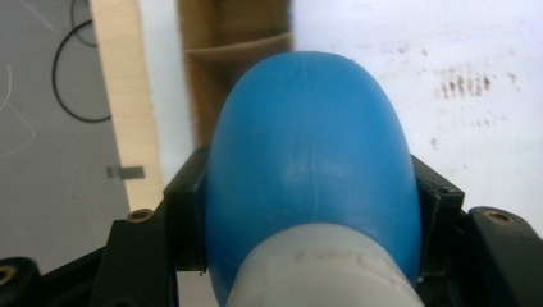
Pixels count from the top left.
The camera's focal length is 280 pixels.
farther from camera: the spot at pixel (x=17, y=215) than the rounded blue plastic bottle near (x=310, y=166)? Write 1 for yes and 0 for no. 1
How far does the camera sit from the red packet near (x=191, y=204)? red packet not visible
